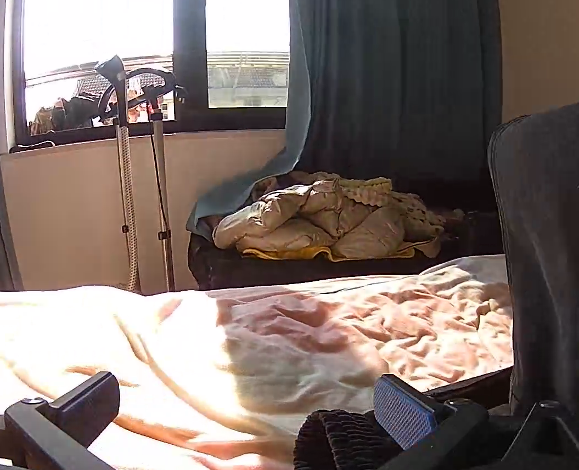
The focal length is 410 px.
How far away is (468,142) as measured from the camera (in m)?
1.985

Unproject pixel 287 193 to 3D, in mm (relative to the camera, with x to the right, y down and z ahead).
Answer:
(-6, -134, 1320)

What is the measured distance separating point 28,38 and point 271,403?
1.989 metres

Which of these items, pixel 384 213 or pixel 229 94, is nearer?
pixel 384 213

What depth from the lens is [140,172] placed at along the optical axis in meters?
1.508

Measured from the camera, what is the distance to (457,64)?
1851 millimetres

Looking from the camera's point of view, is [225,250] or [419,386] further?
[225,250]

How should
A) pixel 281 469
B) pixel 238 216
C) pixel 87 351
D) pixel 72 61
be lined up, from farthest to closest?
pixel 72 61
pixel 238 216
pixel 87 351
pixel 281 469

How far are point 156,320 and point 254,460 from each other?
23.9 centimetres

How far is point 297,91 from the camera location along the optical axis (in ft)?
5.335

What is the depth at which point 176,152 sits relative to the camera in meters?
1.661

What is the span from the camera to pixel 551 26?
1.510 metres

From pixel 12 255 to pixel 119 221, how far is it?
51.4 cm

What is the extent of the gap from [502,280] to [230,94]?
1487mm

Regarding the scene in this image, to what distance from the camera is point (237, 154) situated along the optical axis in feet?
5.680

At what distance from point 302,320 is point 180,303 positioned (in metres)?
0.166

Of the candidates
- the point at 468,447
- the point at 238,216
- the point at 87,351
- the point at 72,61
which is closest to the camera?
the point at 468,447

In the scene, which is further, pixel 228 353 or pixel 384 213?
pixel 384 213

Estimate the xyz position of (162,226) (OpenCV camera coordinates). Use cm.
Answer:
(-42.4, -3.2, 133.6)

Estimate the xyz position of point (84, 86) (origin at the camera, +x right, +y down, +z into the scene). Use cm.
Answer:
(-93.2, -72.5, 167.2)

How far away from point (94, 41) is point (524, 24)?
2.122 metres

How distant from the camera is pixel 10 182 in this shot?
1.436 m

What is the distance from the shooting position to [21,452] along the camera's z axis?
0.232ft
